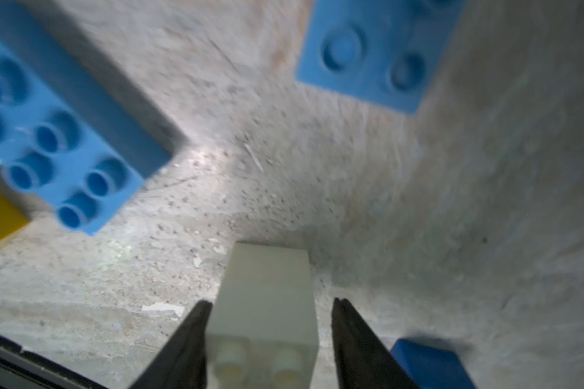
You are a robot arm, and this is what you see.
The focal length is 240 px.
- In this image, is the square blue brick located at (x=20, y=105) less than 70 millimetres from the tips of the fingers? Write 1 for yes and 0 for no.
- 0
